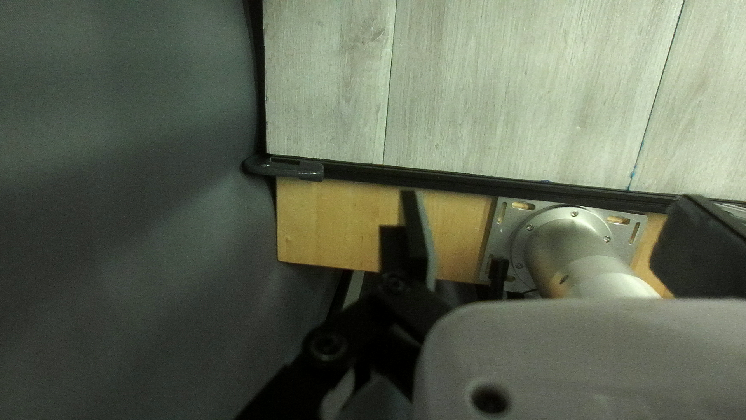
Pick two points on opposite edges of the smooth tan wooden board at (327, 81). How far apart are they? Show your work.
Actual size ≈ 15.4 cm
Edges: (265, 81), (388, 81)
Size in pixels = 388 - 265 = 123 px
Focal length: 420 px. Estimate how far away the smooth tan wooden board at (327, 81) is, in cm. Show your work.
Depth = focal length · actual size / size in pixels = 420 · 15.4 / 123 = 52.6 cm
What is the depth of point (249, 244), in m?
0.525
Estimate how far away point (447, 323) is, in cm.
7.9
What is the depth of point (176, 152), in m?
0.384
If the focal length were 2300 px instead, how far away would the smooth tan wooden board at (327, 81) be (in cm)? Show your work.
Depth = focal length · actual size / size in pixels = 2300 · 15.4 / 123 = 288.0 cm
